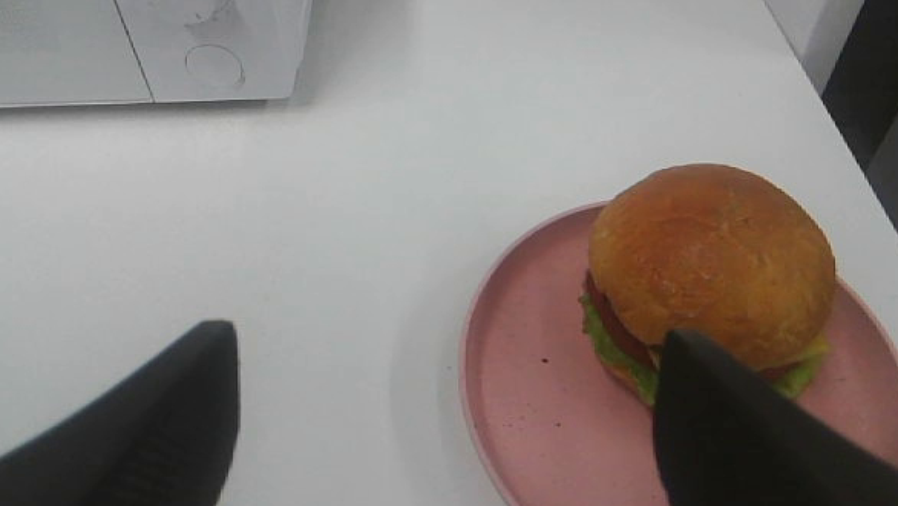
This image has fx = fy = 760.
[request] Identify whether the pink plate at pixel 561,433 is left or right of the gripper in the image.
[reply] right
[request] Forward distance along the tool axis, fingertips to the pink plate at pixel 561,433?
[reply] about 18.7 cm
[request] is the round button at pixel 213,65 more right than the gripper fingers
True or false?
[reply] false
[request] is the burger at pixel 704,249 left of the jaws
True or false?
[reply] false
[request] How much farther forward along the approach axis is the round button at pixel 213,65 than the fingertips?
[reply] about 38.1 cm
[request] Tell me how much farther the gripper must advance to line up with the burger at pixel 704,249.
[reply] about 17.3 cm
